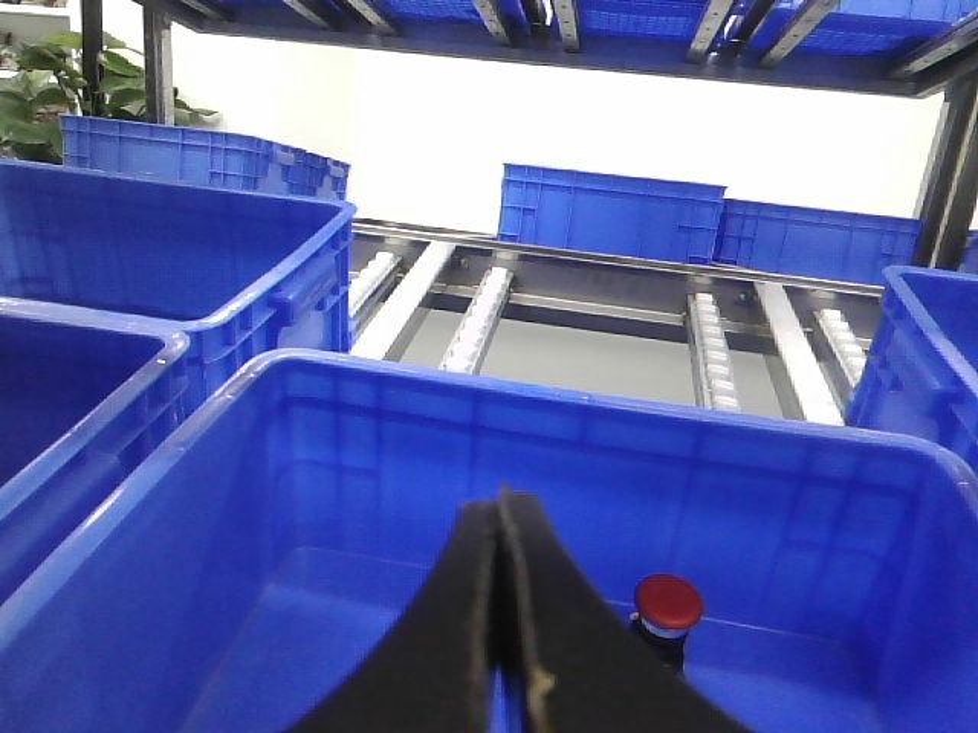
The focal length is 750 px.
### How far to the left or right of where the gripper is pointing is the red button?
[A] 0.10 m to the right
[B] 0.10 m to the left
[A] 0.10 m to the right

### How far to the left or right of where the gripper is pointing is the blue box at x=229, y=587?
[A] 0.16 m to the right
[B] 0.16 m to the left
[B] 0.16 m to the left

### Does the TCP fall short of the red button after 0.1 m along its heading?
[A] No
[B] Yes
[B] Yes

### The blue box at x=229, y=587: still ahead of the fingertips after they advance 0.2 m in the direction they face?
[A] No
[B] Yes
[B] Yes

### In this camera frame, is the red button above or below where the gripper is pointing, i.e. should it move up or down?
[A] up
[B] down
[B] down

